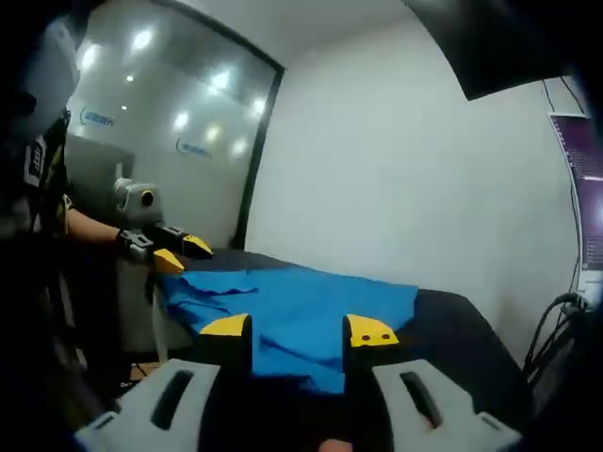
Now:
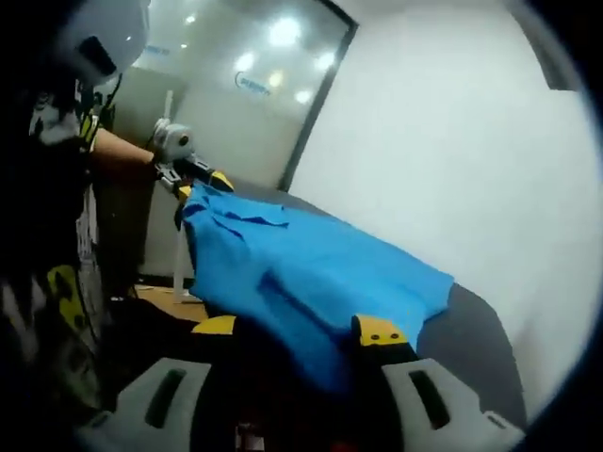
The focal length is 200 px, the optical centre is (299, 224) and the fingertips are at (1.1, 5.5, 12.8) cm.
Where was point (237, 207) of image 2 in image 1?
[212, 283]
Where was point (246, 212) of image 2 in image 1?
[221, 286]
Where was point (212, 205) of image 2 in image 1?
[191, 284]
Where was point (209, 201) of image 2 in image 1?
[184, 281]
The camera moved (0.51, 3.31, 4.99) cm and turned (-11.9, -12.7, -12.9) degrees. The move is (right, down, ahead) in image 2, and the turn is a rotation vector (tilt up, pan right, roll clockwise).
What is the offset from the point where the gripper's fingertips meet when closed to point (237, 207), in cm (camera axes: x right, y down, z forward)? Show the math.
Same point in image 1: (212, 283)
Lens distortion: too large to triangulate
Depth ≈ 34.3 cm
Right of the camera ≈ -11.1 cm
Down from the camera ≈ -3.1 cm
Offset = (right, down, depth) - fingertips = (-11.1, -3.1, 34.3) - (1.1, 5.5, 12.8) = (-12.2, -8.6, 21.5) cm
Would the fingertips close on that exact spot? no
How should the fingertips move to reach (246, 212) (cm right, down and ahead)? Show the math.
Same point in image 1: (221, 286)
Lens distortion: too large to triangulate
Depth ≈ 34.4 cm
Right of the camera ≈ -9.5 cm
Down from the camera ≈ -2.2 cm
Offset = (right, down, depth) - fingertips = (-9.5, -2.2, 34.4) - (1.1, 5.5, 12.8) = (-10.6, -7.7, 21.6) cm
Would the fingertips close on that exact spot? no
